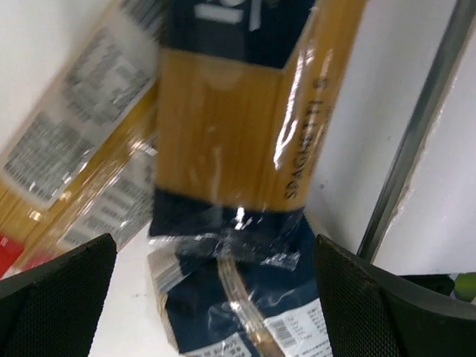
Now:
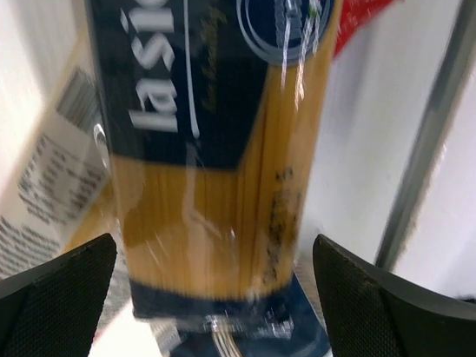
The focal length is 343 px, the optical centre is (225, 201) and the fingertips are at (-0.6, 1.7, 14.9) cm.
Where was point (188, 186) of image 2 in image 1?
[234, 83]
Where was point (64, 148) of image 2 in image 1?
[120, 44]
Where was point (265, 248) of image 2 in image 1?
[292, 160]
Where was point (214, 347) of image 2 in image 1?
[219, 279]
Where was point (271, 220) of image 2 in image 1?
[303, 130]
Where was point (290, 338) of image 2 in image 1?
[294, 270]
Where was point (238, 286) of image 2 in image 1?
[260, 197]
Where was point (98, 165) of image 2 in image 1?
[147, 66]
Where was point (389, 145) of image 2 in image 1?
[394, 106]
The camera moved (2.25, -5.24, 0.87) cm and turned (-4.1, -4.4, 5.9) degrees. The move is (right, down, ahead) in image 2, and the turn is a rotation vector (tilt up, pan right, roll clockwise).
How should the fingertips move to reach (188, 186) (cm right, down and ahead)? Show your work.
Same point in image 1: (234, 83)
Lens distortion: small
Without the rotation = (234, 83) rotated by (4.1, 4.4, -5.9) degrees = (247, 53)
Disparity in y = 53 - 186 = -133 px
Pixels from centre = 53 - 201 = -148 px
Depth = (focal length * move down - pixels from centre * move ahead) / disparity = (343 * (-5.24) - (-148) * 0.87) / (-133) = (-1797.32 - (-128.76)) / (-133) = -1668.56 / (-133) = 12.5 cm
Right of the camera = (x - centre x) * depth / focal length = (188 - 225) * 12.5 / 343 = -1.3 cm
Down from the camera = (y - centre y) * depth / focal length = (186 - 201) * 12.5 / 343 = -0.5 cm
From the fingertips = (right, down, depth) - fingertips = (-1.3, -0.5, 12.5) - (-0.6, 1.7, 14.9) = (-0.7, -2.2, -2.4) cm
Is that point where the fingertips would close? no
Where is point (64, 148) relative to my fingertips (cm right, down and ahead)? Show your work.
Same point in image 1: (120, 44)
Lens distortion: small
Without the rotation = (120, 44) rotated by (4.1, 4.4, -5.9) degrees = (128, 28)
Disparity in y = 28 - 148 = -120 px
Pixels from centre = 28 - 201 = -173 px
Depth = (focal length * move down - pixels from centre * move ahead) / disparity = (343 * (-5.24) - (-173) * 0.87) / (-120) = (-1797.32 - (-150.51)) / (-120) = -1646.81 / (-120) = 13.7 cm
Right of the camera = (x - centre x) * depth / focal length = (64 - 225) * 13.7 / 343 = -6.4 cm
Down from the camera = (y - centre y) * depth / focal length = (148 - 201) * 13.7 / 343 = -2.1 cm
From the fingertips = (right, down, depth) - fingertips = (-6.4, -2.1, 13.7) - (-0.6, 1.7, 14.9) = (-5.8, -3.8, -1.2) cm
Is that point where the fingertips would close? no
